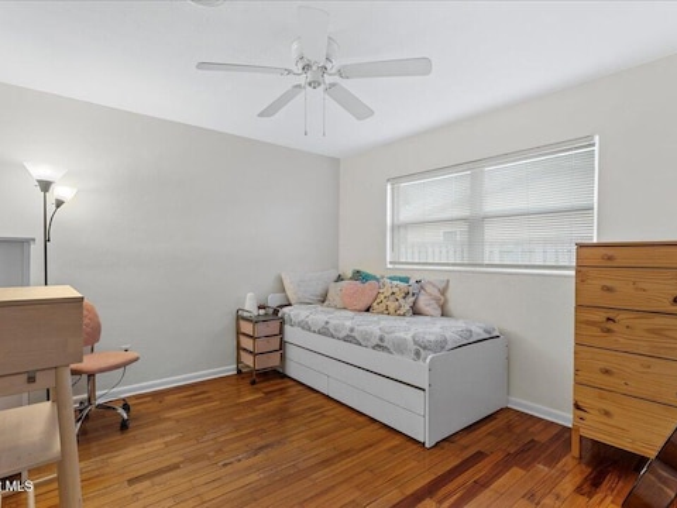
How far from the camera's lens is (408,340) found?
2413 millimetres

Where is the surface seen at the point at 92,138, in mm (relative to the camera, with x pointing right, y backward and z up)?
(-1969, -2799, 918)

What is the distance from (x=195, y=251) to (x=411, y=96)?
231 cm

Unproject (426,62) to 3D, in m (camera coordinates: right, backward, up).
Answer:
(0.42, -1.72, 0.91)

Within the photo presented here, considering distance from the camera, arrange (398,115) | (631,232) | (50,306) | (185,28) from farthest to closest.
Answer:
1. (398,115)
2. (631,232)
3. (185,28)
4. (50,306)

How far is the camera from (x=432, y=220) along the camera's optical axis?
3.55 m

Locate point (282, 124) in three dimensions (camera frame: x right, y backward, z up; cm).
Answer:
(-52, -327, 118)

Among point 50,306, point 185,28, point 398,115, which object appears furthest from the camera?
point 398,115

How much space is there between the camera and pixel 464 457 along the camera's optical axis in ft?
7.03

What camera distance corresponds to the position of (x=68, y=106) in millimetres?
2697

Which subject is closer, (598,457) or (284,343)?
(598,457)

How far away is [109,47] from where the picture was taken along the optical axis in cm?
203

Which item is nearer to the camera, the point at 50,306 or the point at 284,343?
the point at 50,306

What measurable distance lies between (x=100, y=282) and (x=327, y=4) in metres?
2.61

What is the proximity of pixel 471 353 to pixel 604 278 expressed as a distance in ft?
3.02

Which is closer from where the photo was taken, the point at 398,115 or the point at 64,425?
the point at 64,425

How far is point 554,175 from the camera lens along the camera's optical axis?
2721 mm

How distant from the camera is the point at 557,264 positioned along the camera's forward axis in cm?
270

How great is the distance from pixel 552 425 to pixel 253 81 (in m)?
3.16

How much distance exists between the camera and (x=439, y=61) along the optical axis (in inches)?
87.4

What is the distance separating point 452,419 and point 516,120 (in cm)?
228

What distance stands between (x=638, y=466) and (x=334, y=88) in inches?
107

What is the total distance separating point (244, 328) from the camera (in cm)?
343
